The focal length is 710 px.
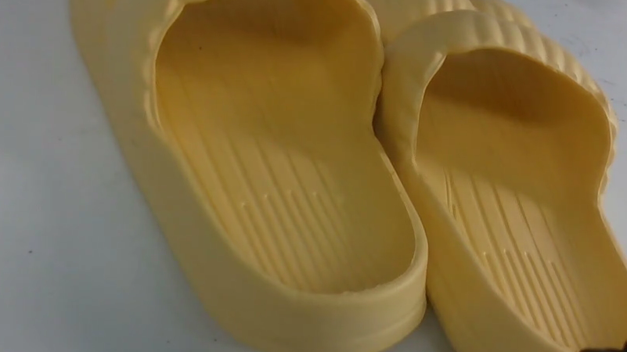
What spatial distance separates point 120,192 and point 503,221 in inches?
5.68

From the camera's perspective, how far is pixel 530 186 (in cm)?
29.5

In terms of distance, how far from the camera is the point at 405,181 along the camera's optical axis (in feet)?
0.88

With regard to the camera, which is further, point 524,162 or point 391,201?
point 524,162

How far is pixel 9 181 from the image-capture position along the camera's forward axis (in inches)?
9.44

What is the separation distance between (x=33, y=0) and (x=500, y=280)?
22.3 cm

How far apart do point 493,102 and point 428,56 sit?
0.07 meters

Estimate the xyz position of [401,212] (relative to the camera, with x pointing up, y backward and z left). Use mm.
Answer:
(-13, -246, -31)

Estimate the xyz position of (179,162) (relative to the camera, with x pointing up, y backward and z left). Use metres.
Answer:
(0.004, -0.233, 0.043)

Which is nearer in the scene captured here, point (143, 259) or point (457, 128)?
point (143, 259)

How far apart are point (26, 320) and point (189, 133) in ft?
0.28

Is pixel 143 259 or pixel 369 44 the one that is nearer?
pixel 143 259

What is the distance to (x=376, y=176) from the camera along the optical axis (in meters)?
0.26

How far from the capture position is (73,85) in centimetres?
28.1

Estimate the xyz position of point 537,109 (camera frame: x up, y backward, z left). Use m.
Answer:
(0.029, -0.307, -0.097)

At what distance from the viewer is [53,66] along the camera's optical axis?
11.23 inches

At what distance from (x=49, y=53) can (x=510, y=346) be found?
8.17 inches

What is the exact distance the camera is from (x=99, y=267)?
0.23 meters

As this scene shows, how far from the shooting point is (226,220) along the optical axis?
233 millimetres

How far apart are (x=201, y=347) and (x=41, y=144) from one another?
97 millimetres

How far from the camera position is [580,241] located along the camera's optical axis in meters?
0.28
